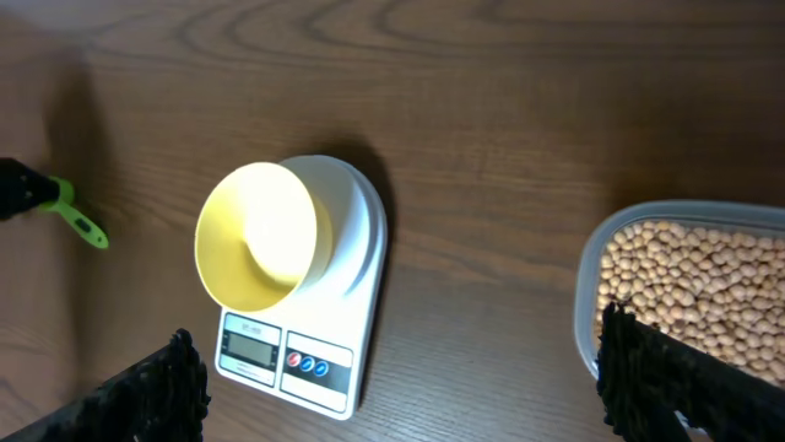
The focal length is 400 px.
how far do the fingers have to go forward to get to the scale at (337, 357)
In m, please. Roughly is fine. 0.18 m
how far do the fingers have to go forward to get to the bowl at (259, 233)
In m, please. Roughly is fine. 0.24 m
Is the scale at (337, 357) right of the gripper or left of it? left
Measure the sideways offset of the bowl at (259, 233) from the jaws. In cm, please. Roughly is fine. 12 cm left
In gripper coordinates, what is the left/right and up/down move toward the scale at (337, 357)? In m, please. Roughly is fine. 0.04 m left; 0.17 m down
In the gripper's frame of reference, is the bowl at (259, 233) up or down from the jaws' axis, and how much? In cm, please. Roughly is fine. 9 cm down
